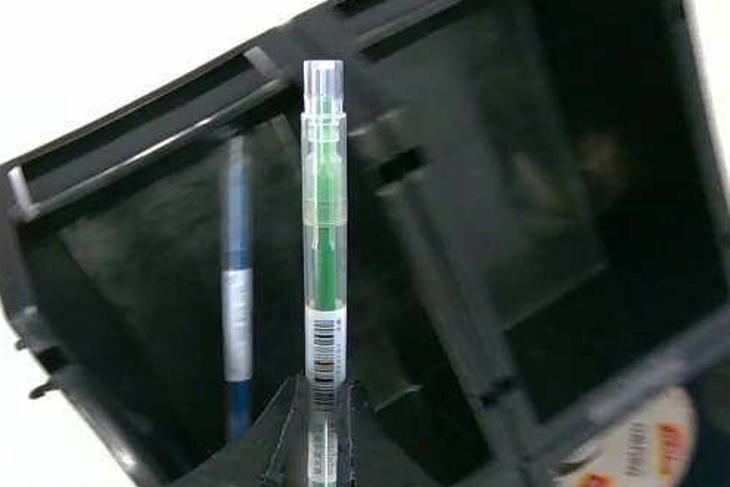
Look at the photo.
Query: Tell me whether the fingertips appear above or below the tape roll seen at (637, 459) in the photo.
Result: above
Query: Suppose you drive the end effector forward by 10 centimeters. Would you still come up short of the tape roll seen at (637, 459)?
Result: nope
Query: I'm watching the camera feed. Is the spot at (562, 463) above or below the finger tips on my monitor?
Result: below
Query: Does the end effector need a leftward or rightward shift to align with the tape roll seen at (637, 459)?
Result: right
